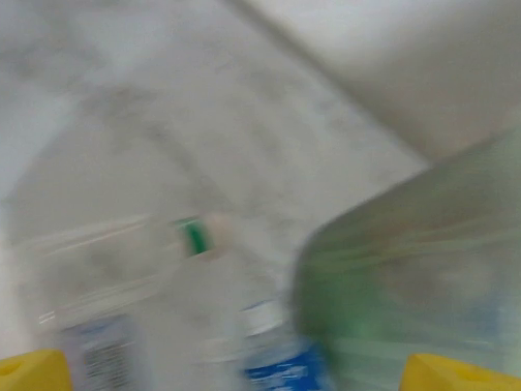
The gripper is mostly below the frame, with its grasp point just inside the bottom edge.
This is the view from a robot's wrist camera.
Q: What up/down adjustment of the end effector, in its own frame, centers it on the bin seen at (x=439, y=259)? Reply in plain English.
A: The gripper's vertical error to the bin seen at (x=439, y=259), expressed in its own frame, is 5.7 cm down.
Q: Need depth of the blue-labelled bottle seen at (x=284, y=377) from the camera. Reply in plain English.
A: The depth of the blue-labelled bottle seen at (x=284, y=377) is 30.2 cm.
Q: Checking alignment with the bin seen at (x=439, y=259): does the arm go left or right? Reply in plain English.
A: The bin seen at (x=439, y=259) lies to the gripper's right.
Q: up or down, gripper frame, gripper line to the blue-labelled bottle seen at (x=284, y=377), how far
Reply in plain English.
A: The vertical component of the blue-labelled bottle seen at (x=284, y=377)'s offset from the gripper axis, in the wrist image, is 16.1 cm down.
